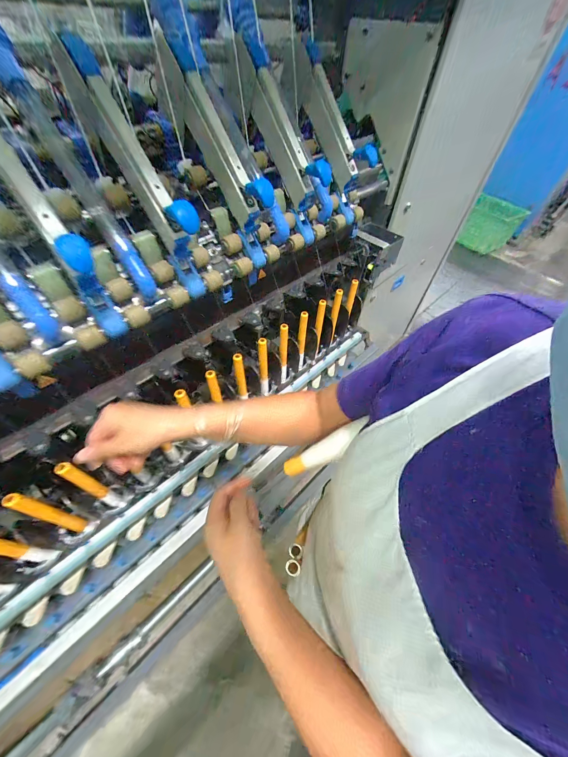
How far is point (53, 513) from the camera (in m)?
0.469
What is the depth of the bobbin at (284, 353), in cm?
73.1
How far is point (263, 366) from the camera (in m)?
0.690
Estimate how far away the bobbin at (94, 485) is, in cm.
51.4
